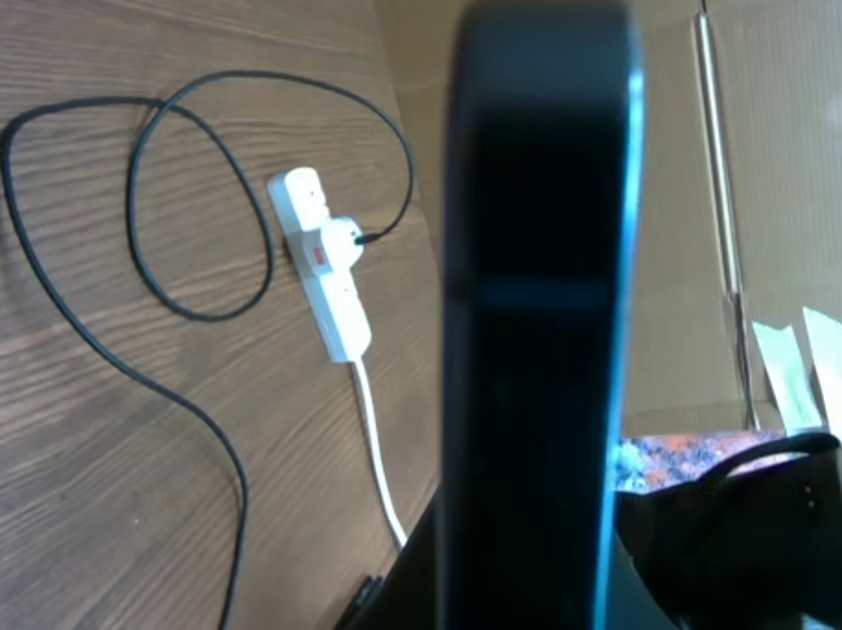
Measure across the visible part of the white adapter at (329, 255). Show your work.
True size ≈ 20.4 cm
Edge pixels: (298, 168), (364, 349)
Size in the image = sqrt((364 - 298)^2 + (349 - 168)^2) = 193 px
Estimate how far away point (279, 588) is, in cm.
51.9
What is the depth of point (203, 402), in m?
0.469
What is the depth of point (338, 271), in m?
0.586
